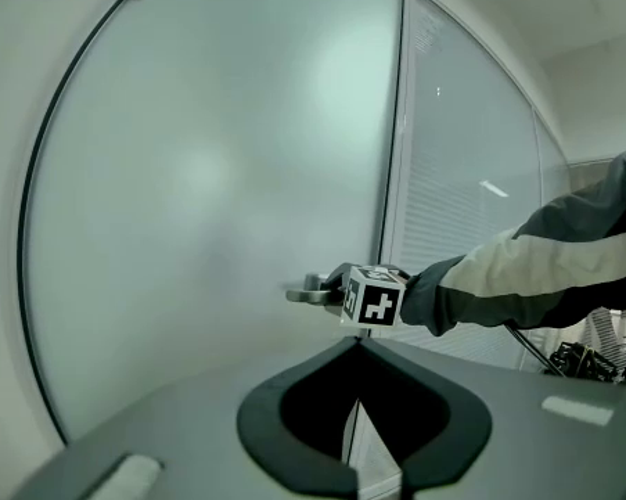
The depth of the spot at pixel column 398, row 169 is 48.3 cm.
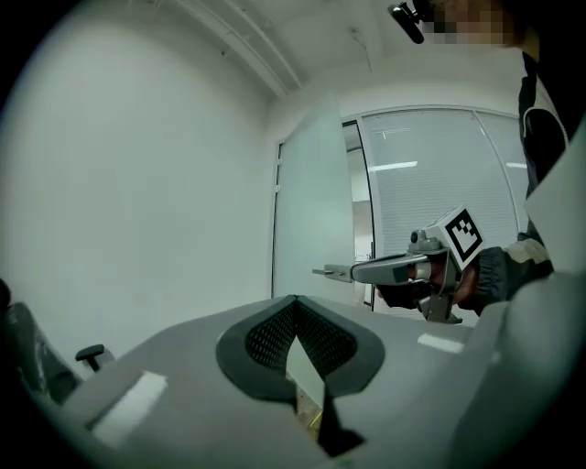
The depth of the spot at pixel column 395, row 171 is 82.1 cm.
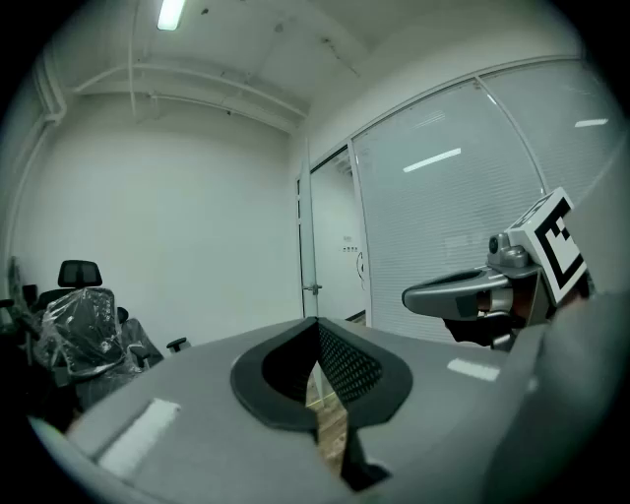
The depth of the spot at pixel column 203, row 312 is 117.4 cm.
